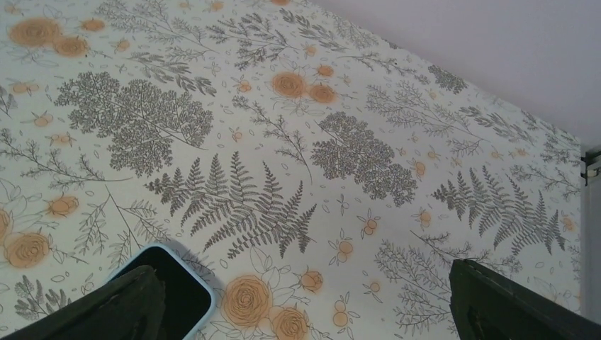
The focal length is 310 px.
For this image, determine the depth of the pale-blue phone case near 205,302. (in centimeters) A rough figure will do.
It's roughly 23 cm from the lens.

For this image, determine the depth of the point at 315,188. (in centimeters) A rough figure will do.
It's roughly 30 cm from the lens.

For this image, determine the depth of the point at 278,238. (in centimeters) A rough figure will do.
It's roughly 27 cm from the lens.

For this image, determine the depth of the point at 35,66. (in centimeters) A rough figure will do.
It's roughly 31 cm from the lens.

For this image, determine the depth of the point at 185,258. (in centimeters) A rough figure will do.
It's roughly 25 cm from the lens.

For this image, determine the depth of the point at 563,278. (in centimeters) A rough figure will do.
It's roughly 31 cm from the lens.

